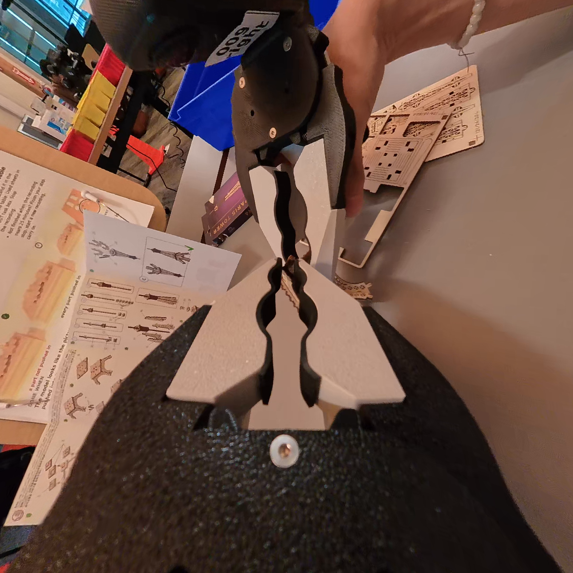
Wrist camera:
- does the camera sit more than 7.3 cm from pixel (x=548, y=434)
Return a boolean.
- true
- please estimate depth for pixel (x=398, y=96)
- around 26.7 cm
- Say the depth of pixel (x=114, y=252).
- around 27.6 cm
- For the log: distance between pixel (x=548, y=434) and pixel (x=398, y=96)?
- around 32.4 cm
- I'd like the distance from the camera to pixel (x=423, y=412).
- around 6.1 cm
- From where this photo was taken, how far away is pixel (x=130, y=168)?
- around 369.7 cm
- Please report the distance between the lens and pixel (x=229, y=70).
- around 48.7 cm
